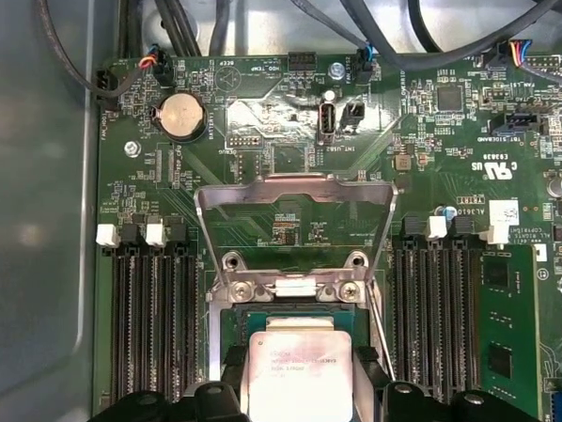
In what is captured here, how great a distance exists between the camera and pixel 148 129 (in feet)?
0.566

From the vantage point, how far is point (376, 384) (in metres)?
0.118

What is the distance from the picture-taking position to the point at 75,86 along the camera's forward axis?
158 mm

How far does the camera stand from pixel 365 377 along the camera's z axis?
13.0 cm

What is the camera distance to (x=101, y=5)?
17.7cm

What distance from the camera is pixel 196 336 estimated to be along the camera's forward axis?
0.163m

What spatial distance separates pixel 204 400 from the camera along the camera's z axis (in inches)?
3.94

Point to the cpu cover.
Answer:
(296, 180)

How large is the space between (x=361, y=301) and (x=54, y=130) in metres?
0.142

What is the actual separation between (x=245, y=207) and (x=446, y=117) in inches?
3.97

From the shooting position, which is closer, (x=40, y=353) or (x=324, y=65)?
(x=40, y=353)

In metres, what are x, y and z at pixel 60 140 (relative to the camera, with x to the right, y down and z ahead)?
(-0.088, -0.028, 0.147)

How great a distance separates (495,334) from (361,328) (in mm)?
52

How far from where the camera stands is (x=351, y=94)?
17.3 cm

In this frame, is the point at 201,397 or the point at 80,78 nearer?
the point at 201,397

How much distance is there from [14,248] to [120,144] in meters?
0.068

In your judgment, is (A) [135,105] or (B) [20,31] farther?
(A) [135,105]

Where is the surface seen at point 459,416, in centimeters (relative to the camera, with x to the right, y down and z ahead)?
(5.0, 5.8, 10.4)
